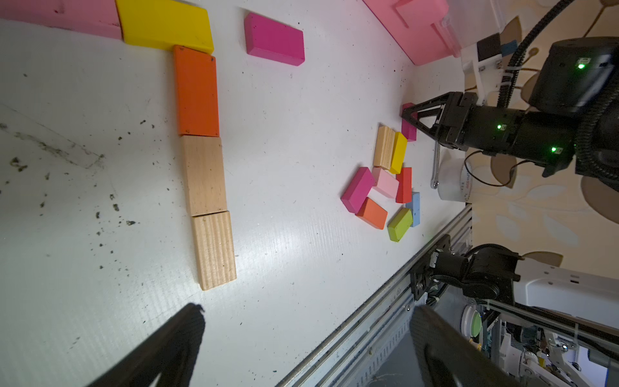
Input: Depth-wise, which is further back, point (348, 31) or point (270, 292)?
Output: point (348, 31)
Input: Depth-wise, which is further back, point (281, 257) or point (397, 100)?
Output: point (397, 100)
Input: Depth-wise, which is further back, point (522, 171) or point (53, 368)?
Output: point (522, 171)
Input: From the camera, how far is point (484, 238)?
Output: 67.7 cm
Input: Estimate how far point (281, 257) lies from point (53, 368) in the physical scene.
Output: 17.4 cm
